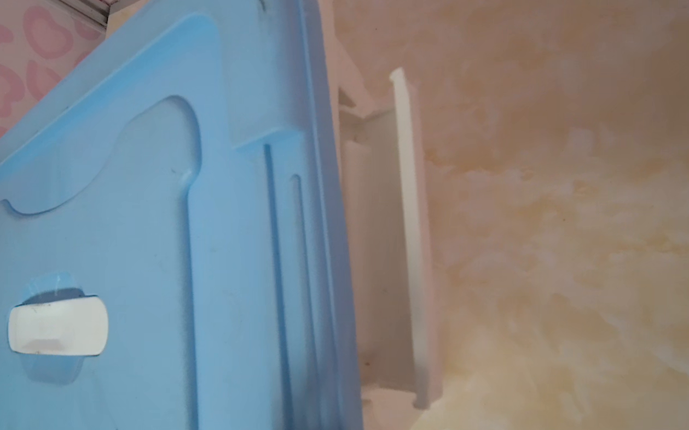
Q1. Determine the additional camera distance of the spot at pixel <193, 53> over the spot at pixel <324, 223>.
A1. by 3.6 cm

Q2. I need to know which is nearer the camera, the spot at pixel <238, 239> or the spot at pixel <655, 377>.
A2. That would be the spot at pixel <238, 239>.

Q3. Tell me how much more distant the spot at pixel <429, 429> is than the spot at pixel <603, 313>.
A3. By about 3.4 cm.

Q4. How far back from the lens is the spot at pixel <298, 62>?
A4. I'd estimate 11.0 cm.

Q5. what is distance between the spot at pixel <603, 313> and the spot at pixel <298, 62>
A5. I get 20.7 cm.

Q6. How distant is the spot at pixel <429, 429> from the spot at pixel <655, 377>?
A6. Around 12.5 cm.

